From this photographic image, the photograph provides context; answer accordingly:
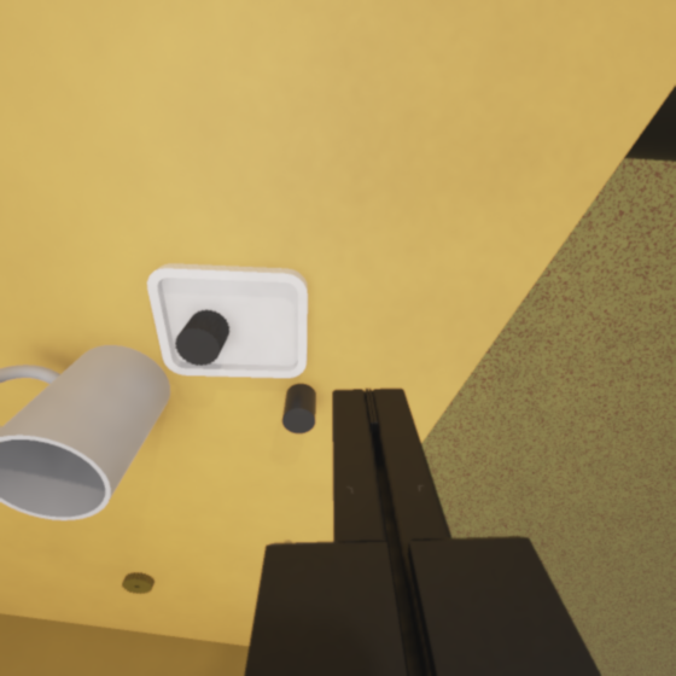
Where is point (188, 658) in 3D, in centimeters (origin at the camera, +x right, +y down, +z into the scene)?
(-22.2, 47.8, 52.8)

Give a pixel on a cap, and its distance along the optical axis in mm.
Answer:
[203,337], 251 mm

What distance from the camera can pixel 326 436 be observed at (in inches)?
13.70

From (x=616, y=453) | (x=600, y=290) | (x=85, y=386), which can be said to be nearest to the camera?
(x=85, y=386)

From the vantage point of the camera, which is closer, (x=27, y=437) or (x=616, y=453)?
(x=27, y=437)

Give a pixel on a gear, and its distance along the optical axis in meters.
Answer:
(138, 583), 0.451 meters

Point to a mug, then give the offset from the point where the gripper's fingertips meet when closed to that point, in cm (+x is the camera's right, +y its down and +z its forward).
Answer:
(83,423), offset (-16.9, 2.9, 11.5)

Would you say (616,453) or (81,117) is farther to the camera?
(616,453)

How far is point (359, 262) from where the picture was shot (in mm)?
263

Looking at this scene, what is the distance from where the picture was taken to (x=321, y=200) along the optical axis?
24.1cm

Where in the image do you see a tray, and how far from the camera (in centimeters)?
(248, 309), 27.5 centimeters

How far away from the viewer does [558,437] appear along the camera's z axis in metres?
1.432

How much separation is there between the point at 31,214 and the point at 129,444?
6.69 inches

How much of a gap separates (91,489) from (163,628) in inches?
16.92

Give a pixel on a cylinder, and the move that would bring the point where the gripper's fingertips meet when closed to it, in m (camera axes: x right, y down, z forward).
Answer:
[299,408], offset (-0.040, 0.033, 0.177)

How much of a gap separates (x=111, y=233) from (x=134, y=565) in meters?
0.423

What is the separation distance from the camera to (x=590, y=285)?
1108 mm

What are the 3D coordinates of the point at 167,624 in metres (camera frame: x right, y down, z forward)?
(-0.253, 0.424, 0.523)

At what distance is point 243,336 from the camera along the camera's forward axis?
11.29 inches

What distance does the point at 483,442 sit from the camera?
1.431 metres

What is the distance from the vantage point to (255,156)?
226mm

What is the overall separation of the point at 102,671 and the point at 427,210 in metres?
0.708
